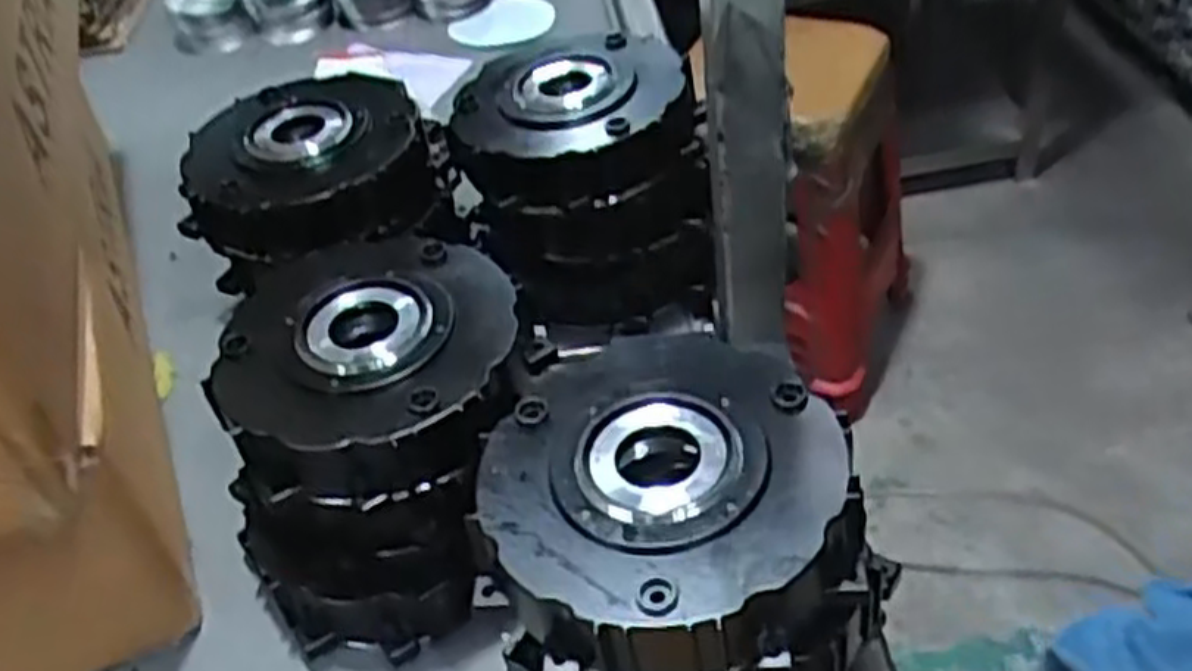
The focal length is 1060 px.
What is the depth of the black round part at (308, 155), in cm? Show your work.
Edge pixels: (180, 191), (424, 137)
Real size ≈ 18.3 cm
Size in pixels = sqrt((424 - 180)^2 + (191 - 137)^2) = 250 px
Distance = focal length * real size / size in pixels = 1060 * 18.3 / 250 = 77.6 cm
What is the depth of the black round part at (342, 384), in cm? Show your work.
Edge pixels: (212, 400), (510, 400)
Real size ≈ 16.8 cm
Size in pixels = 510 - 212 = 298 px
Distance = focal length * real size / size in pixels = 1060 * 16.8 / 298 = 59.8 cm
